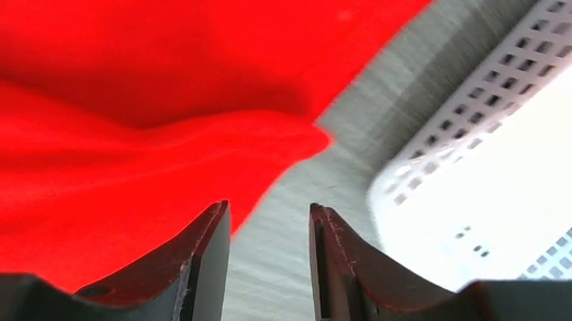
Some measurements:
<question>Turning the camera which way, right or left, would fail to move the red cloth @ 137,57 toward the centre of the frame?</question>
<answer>Right.</answer>
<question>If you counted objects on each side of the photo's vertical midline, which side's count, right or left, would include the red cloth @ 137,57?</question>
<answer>Left.</answer>
